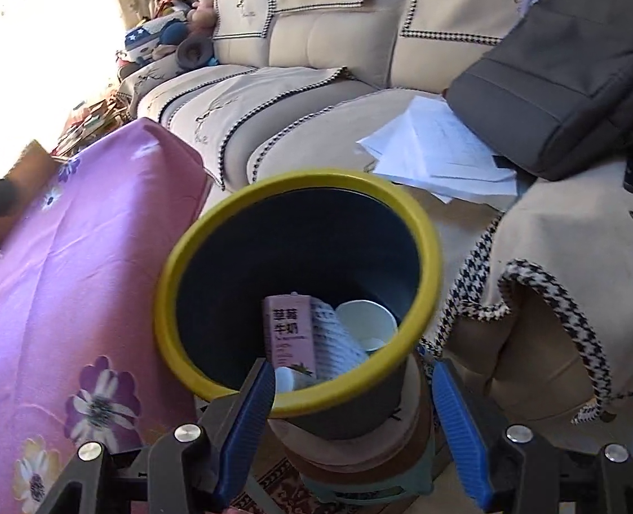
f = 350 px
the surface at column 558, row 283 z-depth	25.8 cm
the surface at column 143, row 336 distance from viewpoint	22.6 cm
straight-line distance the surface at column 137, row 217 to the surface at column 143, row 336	12.1 cm
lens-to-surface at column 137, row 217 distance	29.1 cm
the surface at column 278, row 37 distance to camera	135.4 cm
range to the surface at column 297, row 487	70.2 cm
